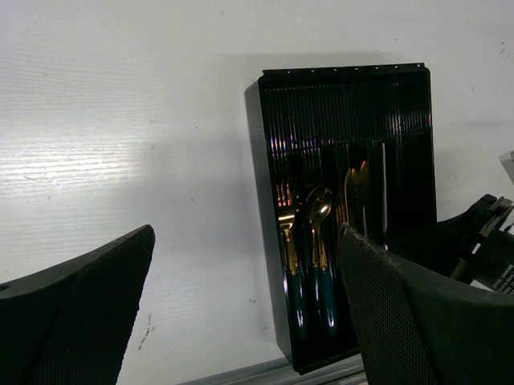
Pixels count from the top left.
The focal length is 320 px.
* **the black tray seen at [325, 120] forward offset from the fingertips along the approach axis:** 22.9 cm.
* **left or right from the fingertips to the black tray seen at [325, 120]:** Right.
